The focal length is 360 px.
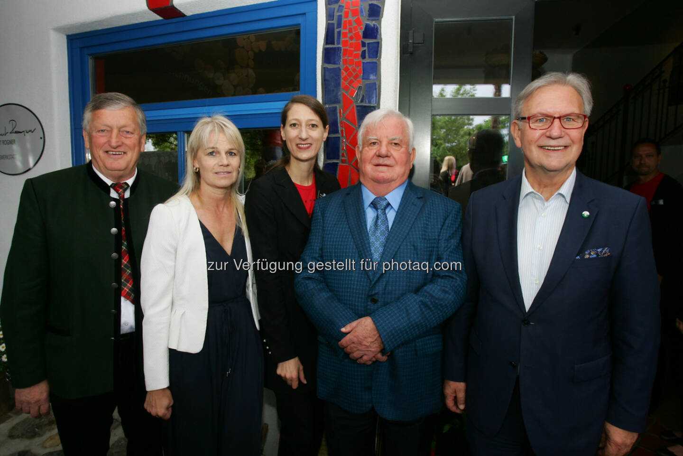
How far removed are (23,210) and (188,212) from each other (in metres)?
0.74

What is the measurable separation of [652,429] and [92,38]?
5.82m

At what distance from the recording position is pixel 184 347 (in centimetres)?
152

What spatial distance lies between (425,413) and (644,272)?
980 mm

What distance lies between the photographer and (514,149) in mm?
2250

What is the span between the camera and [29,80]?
3.23 meters

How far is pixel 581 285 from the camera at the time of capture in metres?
1.27

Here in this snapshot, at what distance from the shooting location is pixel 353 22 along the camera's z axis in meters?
2.31

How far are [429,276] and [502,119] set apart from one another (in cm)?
134

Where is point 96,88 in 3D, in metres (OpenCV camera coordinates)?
(-2.28, -1.30, 3.31)

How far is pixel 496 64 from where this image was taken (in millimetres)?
2238

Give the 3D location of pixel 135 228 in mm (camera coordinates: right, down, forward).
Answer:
(-986, 5, 1707)

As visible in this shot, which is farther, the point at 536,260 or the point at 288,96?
the point at 288,96

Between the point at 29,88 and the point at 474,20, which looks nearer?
the point at 474,20

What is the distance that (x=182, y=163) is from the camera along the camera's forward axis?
303 centimetres

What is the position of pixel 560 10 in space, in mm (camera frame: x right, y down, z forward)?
(3624, -3596, 5906)

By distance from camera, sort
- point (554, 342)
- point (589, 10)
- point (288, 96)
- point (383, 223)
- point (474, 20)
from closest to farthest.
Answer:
1. point (554, 342)
2. point (383, 223)
3. point (474, 20)
4. point (288, 96)
5. point (589, 10)

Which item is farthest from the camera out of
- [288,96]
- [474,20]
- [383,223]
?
[288,96]

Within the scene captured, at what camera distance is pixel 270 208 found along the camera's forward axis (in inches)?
66.1

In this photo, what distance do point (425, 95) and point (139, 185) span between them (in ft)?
5.80

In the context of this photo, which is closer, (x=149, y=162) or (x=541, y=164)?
(x=541, y=164)

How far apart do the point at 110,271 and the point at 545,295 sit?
1.83 meters

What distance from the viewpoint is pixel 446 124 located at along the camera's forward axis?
7.70ft
